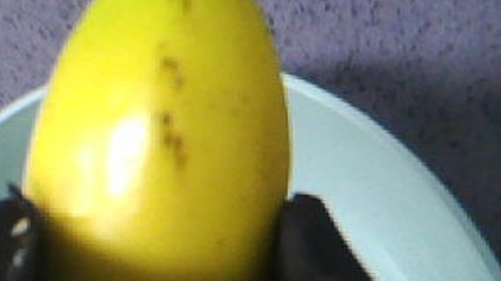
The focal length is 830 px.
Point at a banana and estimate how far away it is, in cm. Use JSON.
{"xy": [154, 180], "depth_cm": 9.6}
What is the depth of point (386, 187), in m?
0.21
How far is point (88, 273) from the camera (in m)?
0.10
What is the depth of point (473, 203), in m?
0.28
